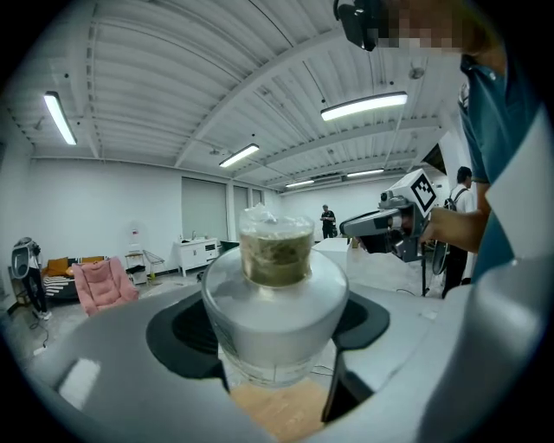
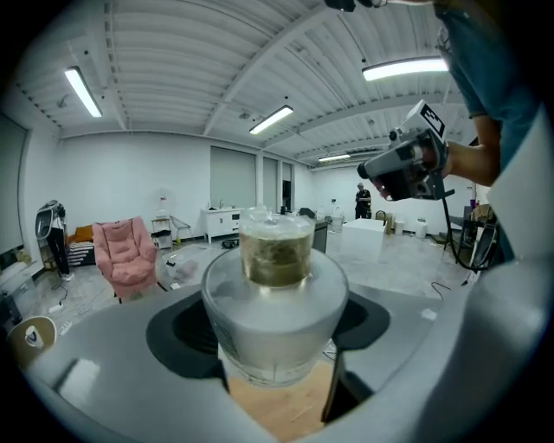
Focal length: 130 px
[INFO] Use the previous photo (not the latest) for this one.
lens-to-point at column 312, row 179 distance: 5.11 m
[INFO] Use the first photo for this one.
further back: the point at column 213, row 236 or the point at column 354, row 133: The point at column 213, row 236
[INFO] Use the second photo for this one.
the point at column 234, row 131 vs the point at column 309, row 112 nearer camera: The point at column 309, row 112
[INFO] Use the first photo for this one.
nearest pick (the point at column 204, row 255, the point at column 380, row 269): The point at column 380, row 269
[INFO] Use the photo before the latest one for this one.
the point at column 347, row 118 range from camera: 1.85 m
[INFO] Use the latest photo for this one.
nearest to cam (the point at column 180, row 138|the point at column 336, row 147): The point at column 180, row 138
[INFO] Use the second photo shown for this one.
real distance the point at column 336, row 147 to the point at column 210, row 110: 3.92 m
